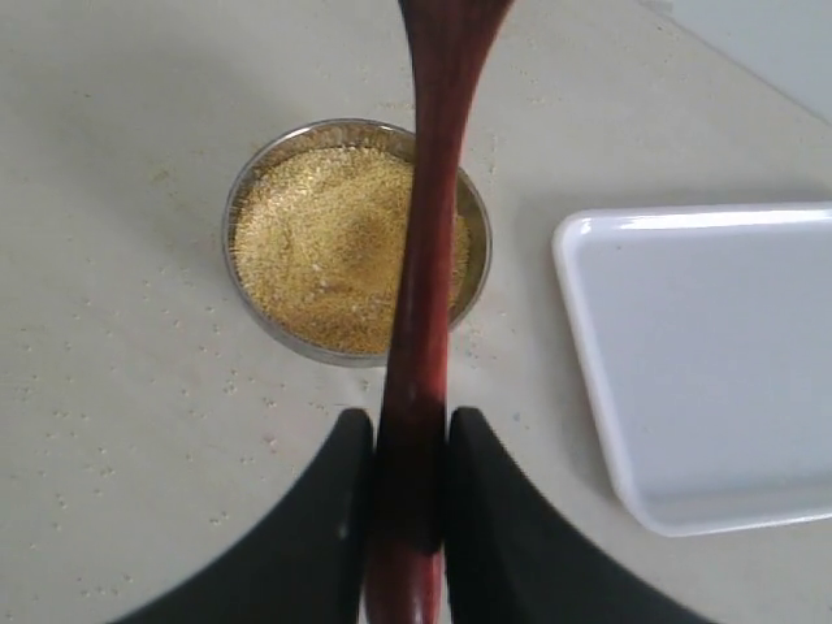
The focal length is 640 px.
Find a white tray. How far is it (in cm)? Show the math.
Position in the image: (700, 306)
Opposite edges: (692, 209), (704, 532)
Size in the image = sqrt((704 - 692)**2 + (532 - 209)**2) = 323 px
Real size ~ 20.7 cm
Depth = focal length * real size / size in the image = 640 * 20.7 / 323 = 41.0 cm
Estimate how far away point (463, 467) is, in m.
0.095
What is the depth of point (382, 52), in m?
0.466
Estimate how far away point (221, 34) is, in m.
0.450
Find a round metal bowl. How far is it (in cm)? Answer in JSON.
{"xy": [333, 133], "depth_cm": 35.8}
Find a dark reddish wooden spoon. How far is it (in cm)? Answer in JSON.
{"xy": [451, 33], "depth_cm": 11.9}
